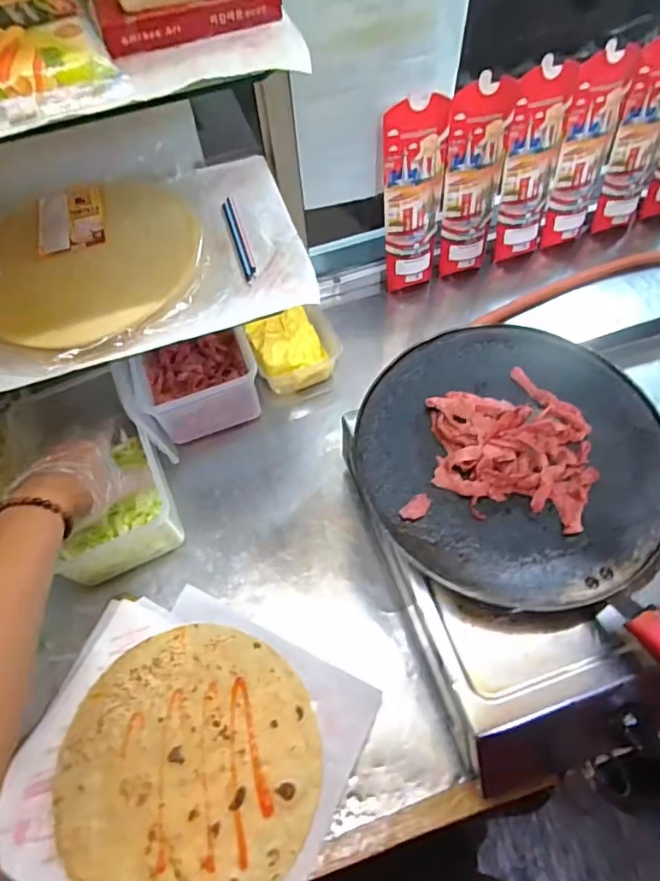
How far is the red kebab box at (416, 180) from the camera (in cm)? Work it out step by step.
Opposite edges: (418, 97), (399, 292)
Physical size: about 26.8 cm
Size in pixels = sqrt((418 - 399)^2 + (292 - 97)^2) = 196 px
Focal length: about 540 px
Depth = focal length * physical size / size in pixels = 540 * 26.8 / 196 = 73.8 cm
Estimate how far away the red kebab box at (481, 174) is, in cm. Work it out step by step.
Opposite edges: (488, 70), (445, 277)
Physical size: about 29.4 cm
Size in pixels = sqrt((488 - 445)^2 + (277 - 70)^2) = 211 px
Depth = focal length * physical size / size in pixels = 540 * 29.4 / 211 = 75.2 cm
